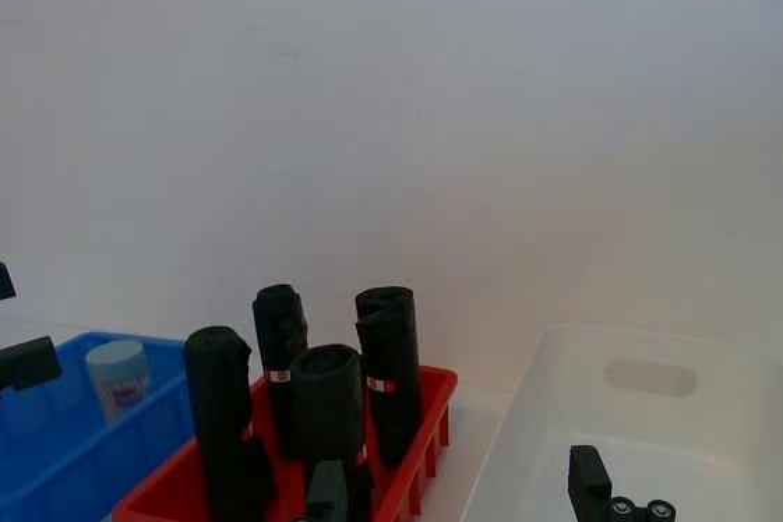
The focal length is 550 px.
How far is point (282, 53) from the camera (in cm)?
54.7
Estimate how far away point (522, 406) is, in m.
0.426
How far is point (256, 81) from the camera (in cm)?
56.5
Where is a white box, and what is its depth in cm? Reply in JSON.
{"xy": [699, 424], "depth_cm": 48.4}
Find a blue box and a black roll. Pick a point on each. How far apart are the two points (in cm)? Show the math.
Blue box: pixel (70, 462), depth ≈ 39.9 cm
Black roll: pixel (240, 486), depth ≈ 39.9 cm
Difference in the image plane ≈ 12.7 cm
Depth difference = 39.9 − 39.9 = 0.0 cm
Distance = √(difference in the image plane² + depth difference²) = √(12.7² + 0.0²) = 12.7 cm
